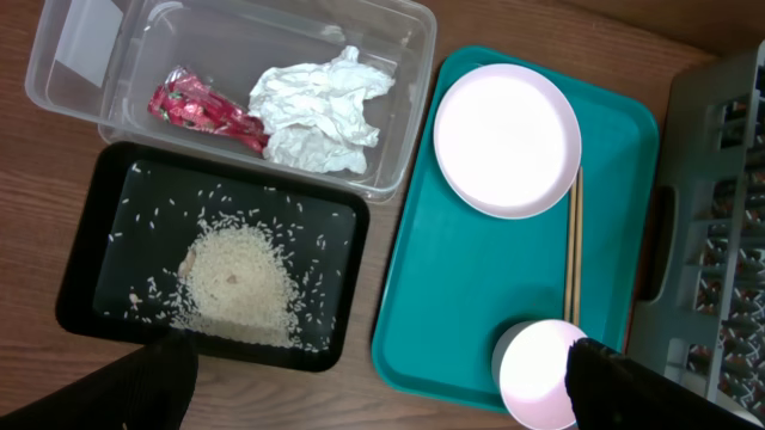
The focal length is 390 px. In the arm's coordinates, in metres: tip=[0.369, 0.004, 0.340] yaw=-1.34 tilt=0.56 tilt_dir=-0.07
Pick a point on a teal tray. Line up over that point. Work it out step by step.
Teal tray: at (476, 274)
Spot straight below the gripper: (324, 270)
Error right in the picture ≈ 0.180 m
Error up in the picture ≈ -0.005 m
Picture right, in the arm's axes = (cos(yaw), sin(yaw)) = (cos(-1.34), sin(-1.34)) = (0.229, -0.973)
Picture up, in the arm's axes = (-sin(yaw), cos(yaw)) = (0.973, 0.229)
Move = error right × picture right + error up × picture up = 0.180 × (0.229, -0.973) + (-0.005) × (0.973, 0.229) = (0.036, -0.176) m
Goal = tip + move = (0.369, 0.004) + (0.036, -0.176) = (0.405, -0.172) m
Distance to move = √(0.036² + (-0.176)²) = 0.180 m
Lined up before moving (within 0.02 m)? 0.180 ≥ 0.02, so no
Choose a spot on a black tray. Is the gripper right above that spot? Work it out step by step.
Black tray: at (115, 260)
Spot straight below the gripper: (324, 270)
Error right in the picture ≈ -0.216 m
Error up in the picture ≈ 0.010 m
Picture right, in the arm's axes = (cos(yaw), sin(yaw)) = (cos(-1.34), sin(-1.34)) = (0.229, -0.973)
Picture up, in the arm's axes = (-sin(yaw), cos(yaw)) = (0.973, 0.229)
Move = error right × picture right + error up × picture up = -0.216 × (0.229, -0.973) + 0.010 × (0.973, 0.229) = (-0.040, 0.212) m
Goal = tip + move = (0.369, 0.004) + (-0.040, 0.212) = (0.329, 0.216) m
Distance to move = √((-0.040)² + 0.212²) = 0.216 m
Lined up (within 0.02 m)? 0.216 ≥ 0.02, so no
